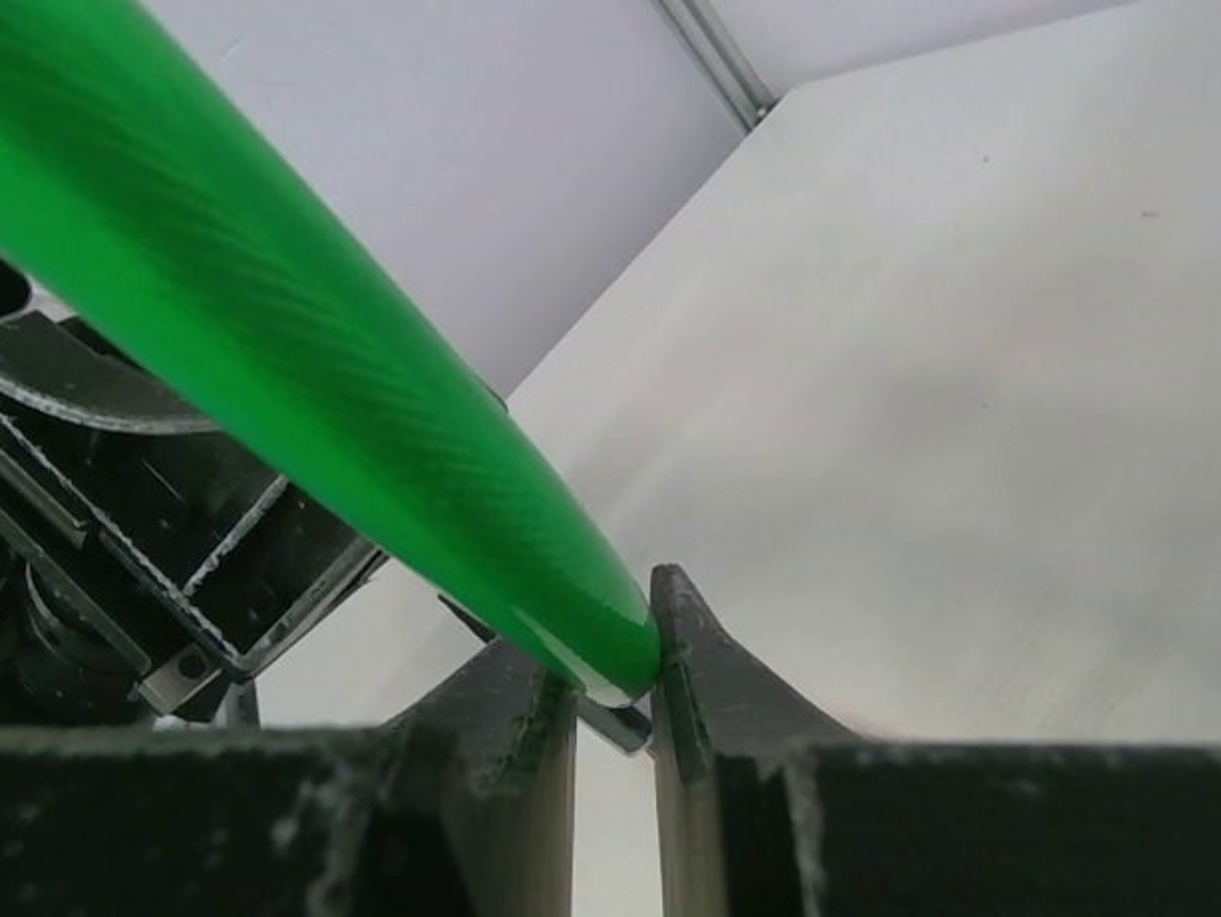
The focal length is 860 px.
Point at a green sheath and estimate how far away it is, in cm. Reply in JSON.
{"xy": [227, 277], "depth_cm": 5.5}
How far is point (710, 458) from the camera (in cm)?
47.1
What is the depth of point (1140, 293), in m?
0.34
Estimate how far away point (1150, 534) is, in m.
0.28
